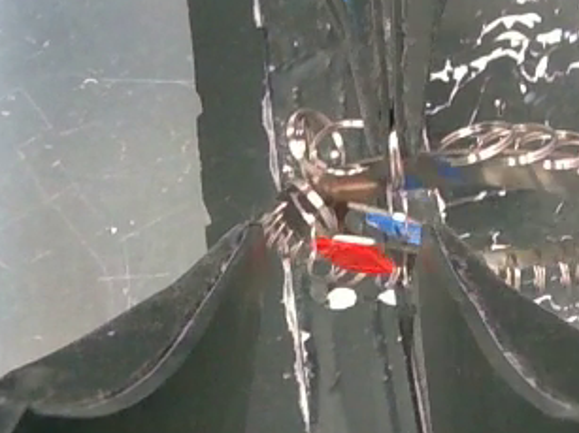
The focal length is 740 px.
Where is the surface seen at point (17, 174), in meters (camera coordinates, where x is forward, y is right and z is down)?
(0.579, -0.206, -0.033)

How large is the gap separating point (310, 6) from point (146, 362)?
452mm

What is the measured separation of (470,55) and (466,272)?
0.355 metres

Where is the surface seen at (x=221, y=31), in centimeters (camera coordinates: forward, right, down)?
(52.9, -4.9, -13.4)

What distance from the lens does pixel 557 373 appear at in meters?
0.076

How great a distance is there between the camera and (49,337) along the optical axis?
52.7cm

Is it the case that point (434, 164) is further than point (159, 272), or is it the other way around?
point (159, 272)

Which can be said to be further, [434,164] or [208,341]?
[434,164]

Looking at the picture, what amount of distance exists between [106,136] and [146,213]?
0.074m

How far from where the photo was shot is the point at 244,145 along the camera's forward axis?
1.629ft

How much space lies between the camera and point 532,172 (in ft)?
0.629

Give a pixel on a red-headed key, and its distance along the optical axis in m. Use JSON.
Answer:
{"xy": [351, 253], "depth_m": 0.201}

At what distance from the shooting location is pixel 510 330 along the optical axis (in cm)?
9.1

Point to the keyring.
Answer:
(555, 179)

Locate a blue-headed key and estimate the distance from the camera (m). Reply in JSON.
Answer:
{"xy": [395, 224], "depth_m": 0.196}

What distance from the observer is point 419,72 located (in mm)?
170

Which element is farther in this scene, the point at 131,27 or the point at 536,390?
the point at 131,27

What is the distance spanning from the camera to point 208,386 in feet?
0.302

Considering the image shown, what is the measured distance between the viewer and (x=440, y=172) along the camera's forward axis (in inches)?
7.60

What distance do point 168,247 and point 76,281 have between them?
2.97 inches
